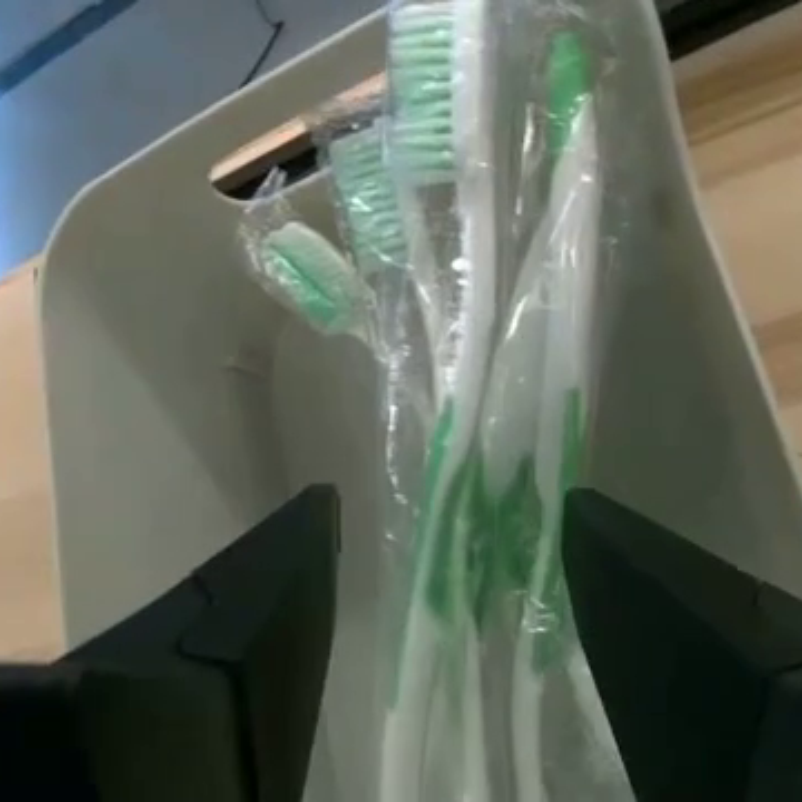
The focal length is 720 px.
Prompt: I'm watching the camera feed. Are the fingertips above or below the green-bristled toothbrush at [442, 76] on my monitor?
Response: below

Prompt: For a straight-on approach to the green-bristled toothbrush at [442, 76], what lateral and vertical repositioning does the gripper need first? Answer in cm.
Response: 0.1 left; 6.6 up

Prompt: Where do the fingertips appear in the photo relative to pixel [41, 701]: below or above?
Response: above

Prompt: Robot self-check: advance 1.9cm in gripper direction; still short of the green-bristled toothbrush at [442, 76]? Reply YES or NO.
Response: YES

